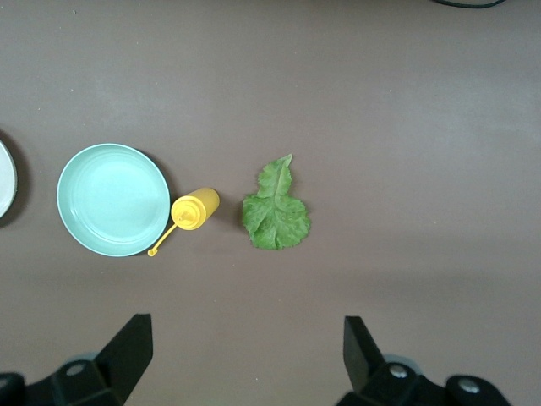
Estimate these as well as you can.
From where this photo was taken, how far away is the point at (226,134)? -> 56.8 cm
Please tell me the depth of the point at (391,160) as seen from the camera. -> 56.8 cm
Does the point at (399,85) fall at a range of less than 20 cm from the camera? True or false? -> False
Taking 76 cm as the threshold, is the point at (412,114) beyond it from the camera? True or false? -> False
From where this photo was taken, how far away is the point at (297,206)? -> 56.6 cm
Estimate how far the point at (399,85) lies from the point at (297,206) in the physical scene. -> 26.6 cm
